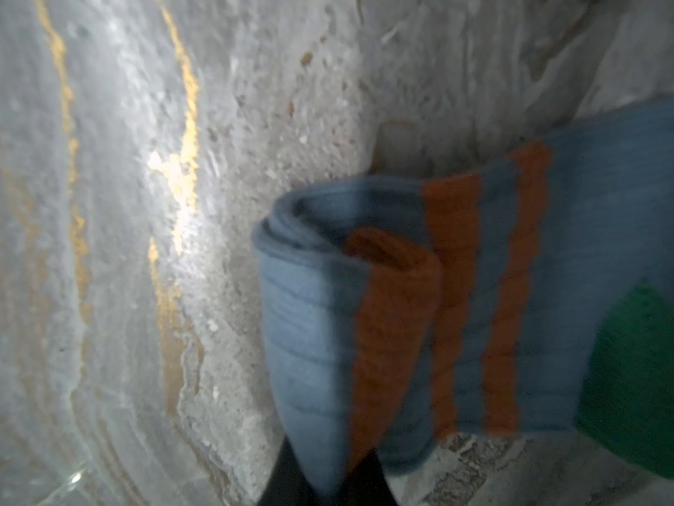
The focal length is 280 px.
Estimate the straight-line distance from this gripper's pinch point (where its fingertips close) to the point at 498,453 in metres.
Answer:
0.09

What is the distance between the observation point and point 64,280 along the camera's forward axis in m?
0.07

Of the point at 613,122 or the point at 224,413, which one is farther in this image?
the point at 224,413

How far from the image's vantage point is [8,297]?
0.07 m

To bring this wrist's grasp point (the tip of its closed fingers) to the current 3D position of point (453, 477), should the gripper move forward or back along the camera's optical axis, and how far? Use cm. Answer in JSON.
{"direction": "forward", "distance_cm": 3.5}

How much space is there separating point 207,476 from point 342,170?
11.6 centimetres

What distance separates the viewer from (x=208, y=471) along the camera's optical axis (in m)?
0.10

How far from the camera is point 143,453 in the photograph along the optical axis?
9.6 centimetres

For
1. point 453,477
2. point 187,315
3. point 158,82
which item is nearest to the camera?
point 158,82

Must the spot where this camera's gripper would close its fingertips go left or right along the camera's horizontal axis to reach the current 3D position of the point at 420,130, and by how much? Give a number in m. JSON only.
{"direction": "right", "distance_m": 0.024}

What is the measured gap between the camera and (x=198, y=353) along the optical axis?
0.08 meters

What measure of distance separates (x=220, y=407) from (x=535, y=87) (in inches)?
4.59

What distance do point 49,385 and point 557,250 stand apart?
143 mm

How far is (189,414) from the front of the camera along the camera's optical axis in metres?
0.09

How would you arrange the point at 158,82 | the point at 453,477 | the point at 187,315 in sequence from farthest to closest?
the point at 453,477 → the point at 187,315 → the point at 158,82

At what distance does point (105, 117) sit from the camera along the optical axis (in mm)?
53

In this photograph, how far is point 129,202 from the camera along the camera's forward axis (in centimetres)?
6.0

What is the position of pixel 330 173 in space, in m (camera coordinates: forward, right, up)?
(0.063, -0.002, 0.017)

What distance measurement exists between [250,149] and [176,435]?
3.64 inches

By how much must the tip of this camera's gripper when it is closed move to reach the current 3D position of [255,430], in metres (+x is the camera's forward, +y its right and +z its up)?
(0.002, -0.023, -0.009)

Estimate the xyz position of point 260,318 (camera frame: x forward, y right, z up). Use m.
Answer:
(0.078, -0.021, -0.017)

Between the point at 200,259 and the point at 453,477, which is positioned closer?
the point at 200,259

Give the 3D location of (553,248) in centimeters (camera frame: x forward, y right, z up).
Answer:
(7.4, 5.5, 0.1)

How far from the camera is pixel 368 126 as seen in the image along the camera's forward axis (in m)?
0.06

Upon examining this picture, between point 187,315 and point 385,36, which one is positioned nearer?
point 385,36

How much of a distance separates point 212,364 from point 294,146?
63 millimetres

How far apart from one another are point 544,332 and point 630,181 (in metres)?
0.04
